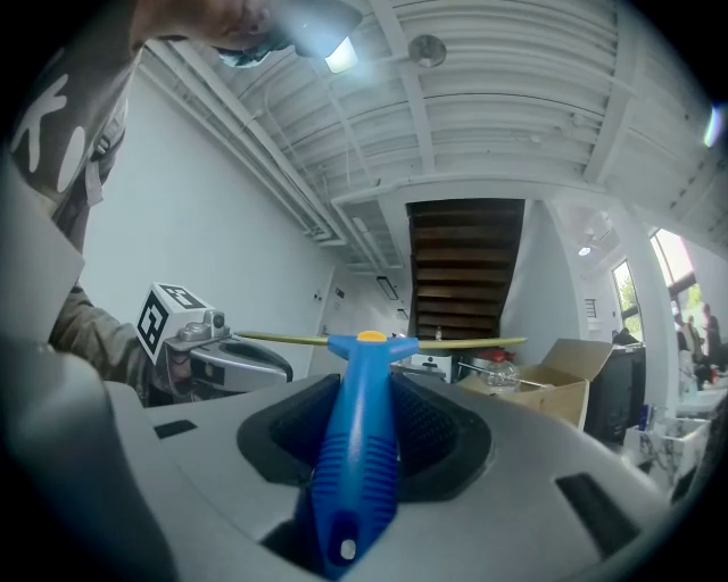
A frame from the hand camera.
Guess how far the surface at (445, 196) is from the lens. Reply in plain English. Somewhere near 4.7 feet.
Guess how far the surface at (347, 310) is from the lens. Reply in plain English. Somewhere near 10.7 feet.
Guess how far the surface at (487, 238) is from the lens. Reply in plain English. Somewhere near 5.3 feet.
